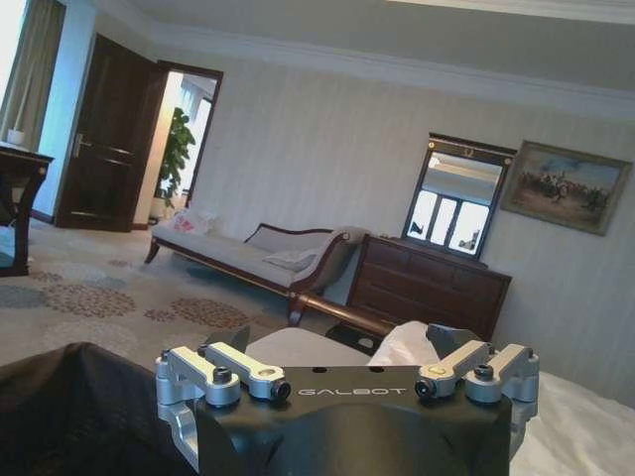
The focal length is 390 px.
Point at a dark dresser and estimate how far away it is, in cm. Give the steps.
Position in the image: (404, 282)
Edges: (356, 269), (499, 312)
Size in the image = sqrt((499 - 356)**2 + (312 - 269)**2) = 149 px
Real size ~ 117.4 cm
Distance = focal length * real size / size in the image = 390 * 117.4 / 149 = 307.3 cm
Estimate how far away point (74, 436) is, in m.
0.684
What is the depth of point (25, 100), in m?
4.120
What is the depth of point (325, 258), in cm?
321.8
